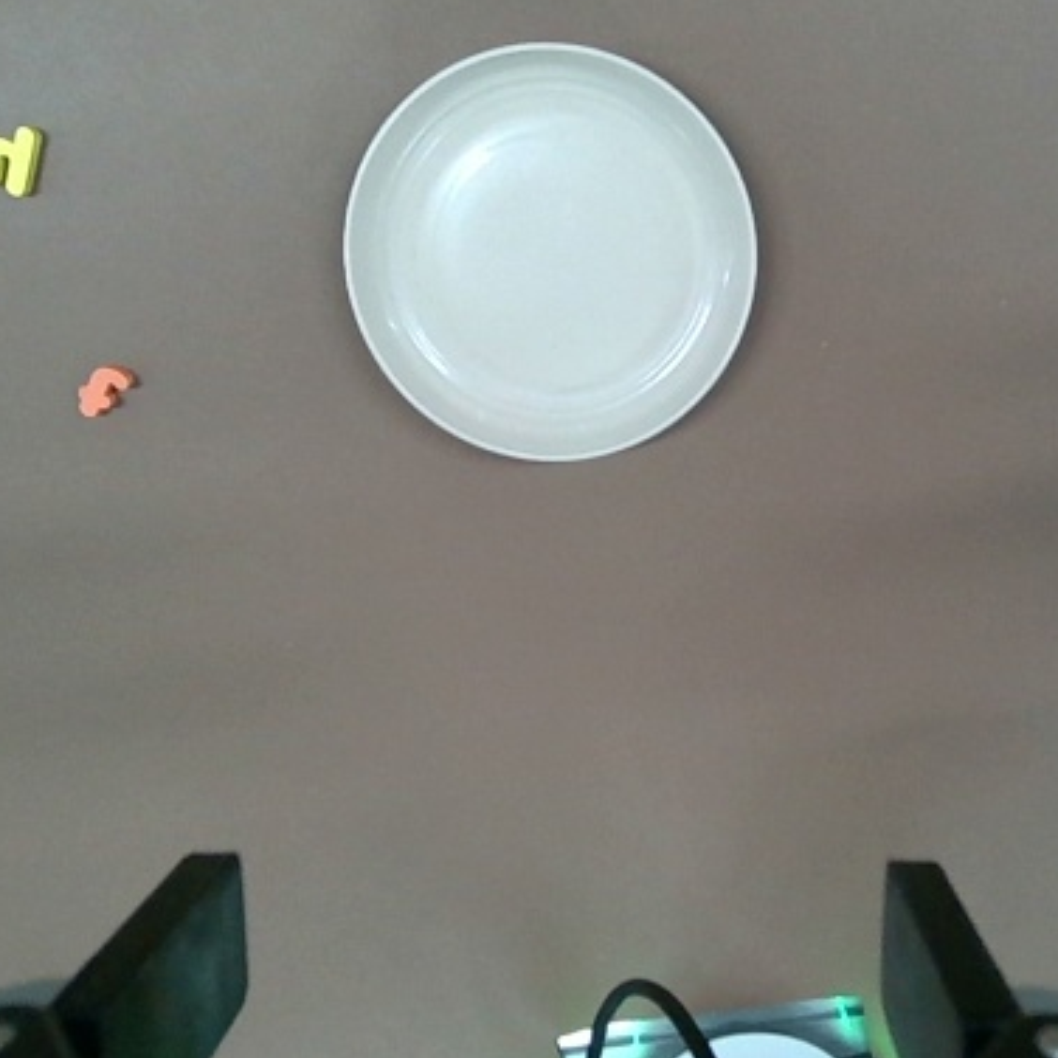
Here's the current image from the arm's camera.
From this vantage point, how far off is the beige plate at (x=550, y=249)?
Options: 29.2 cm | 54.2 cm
54.2 cm
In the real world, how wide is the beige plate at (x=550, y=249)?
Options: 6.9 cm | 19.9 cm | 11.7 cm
19.9 cm
